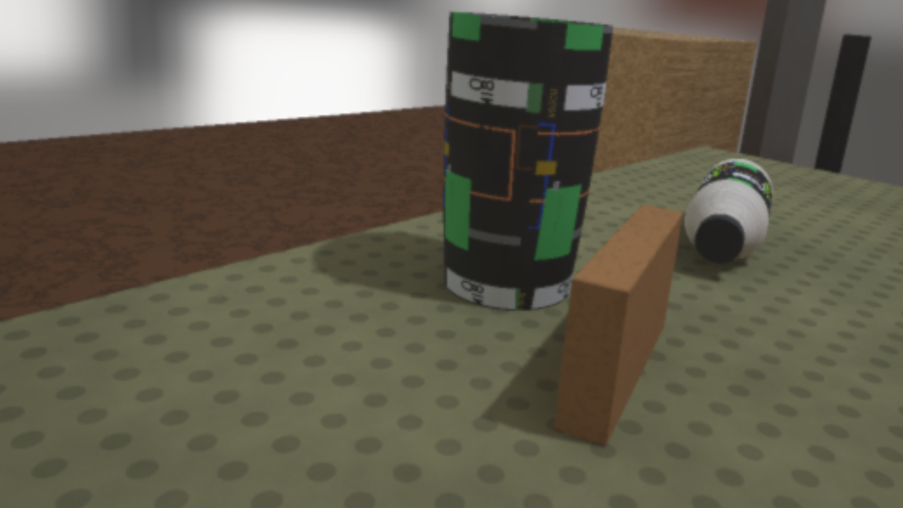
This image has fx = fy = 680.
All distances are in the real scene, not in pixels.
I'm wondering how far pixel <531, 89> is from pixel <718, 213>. approx. 17.8cm
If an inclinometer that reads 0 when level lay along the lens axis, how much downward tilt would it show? approx. 21 degrees
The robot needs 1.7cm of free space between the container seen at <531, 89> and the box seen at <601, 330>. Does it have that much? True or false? true
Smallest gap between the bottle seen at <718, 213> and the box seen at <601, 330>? approx. 8.7cm
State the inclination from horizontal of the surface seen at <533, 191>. approx. 88 degrees
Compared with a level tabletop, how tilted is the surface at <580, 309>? approx. 90 degrees
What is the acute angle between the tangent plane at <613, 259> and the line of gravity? approx. 90 degrees
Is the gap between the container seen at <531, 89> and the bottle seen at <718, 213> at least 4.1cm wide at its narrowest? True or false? true
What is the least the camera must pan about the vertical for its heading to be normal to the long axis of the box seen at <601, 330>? approx. 62 degrees
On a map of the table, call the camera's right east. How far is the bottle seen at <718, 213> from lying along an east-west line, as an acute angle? approx. 63 degrees
